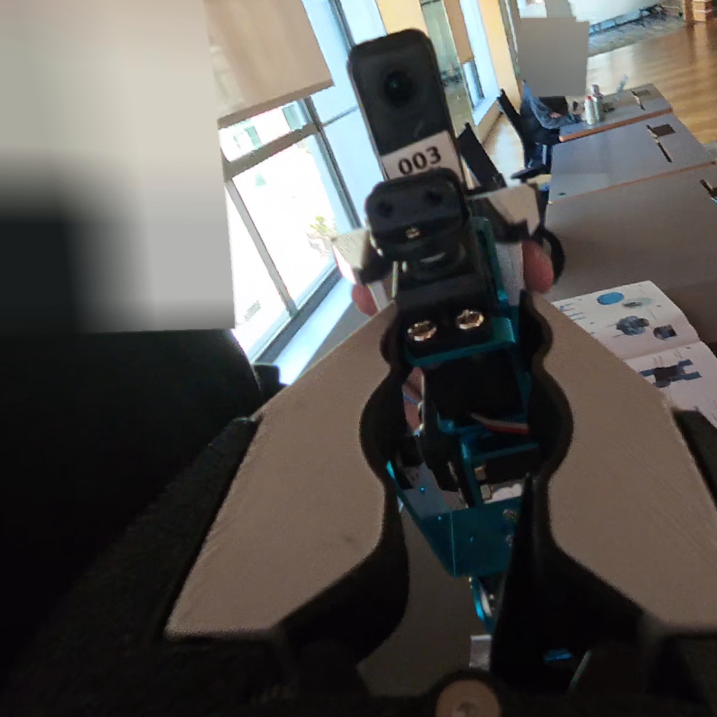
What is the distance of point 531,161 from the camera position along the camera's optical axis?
4238 mm

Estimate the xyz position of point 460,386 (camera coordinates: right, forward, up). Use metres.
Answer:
(0.026, 0.130, -0.007)

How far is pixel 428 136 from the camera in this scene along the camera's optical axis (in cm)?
29.5

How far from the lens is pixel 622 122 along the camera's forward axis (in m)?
3.38

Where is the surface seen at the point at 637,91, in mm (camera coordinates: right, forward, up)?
(2296, 4132, 2183)

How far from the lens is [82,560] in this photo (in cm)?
26.7

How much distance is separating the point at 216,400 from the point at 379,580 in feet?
1.02

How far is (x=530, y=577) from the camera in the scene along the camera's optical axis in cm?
10.7

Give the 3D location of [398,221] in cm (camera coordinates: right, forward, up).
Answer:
(0.9, 10.9, 2.7)

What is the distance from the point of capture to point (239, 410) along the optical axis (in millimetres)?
393

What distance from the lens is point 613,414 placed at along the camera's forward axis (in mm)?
86

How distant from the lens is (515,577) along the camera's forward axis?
11.1 cm

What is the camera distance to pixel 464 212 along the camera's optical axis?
11.0cm
